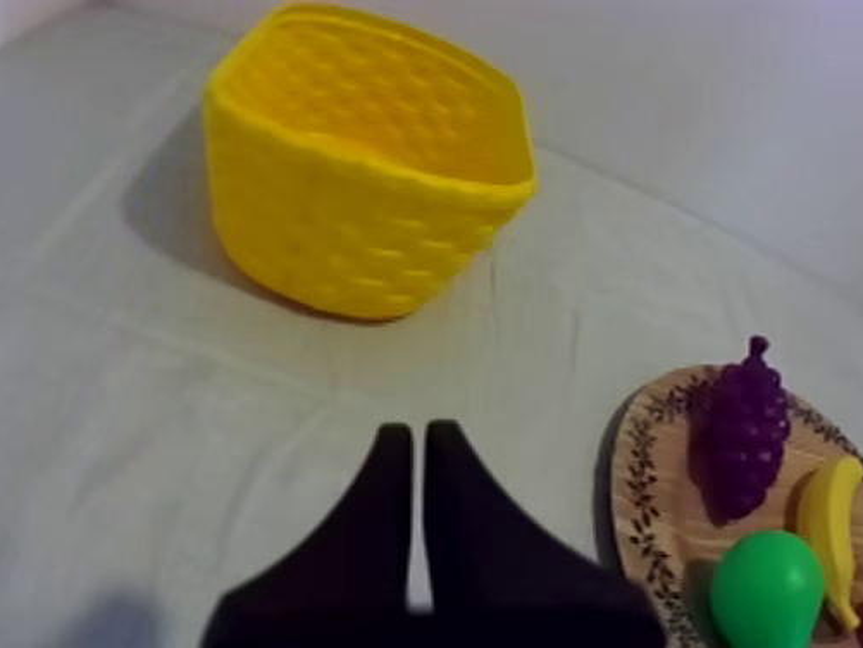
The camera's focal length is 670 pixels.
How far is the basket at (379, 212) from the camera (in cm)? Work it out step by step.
True size ≈ 17.7 cm
Opposite edges: (203, 96), (497, 229)
Apparent size = sqrt((497 - 203)^2 + (229 - 96)^2) = 323 px
Distance = focal length * true size / apparent size = 670 * 17.7 / 323 = 36.7 cm
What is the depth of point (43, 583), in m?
0.24
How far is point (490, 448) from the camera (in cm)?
37.9
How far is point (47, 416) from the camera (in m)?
0.30
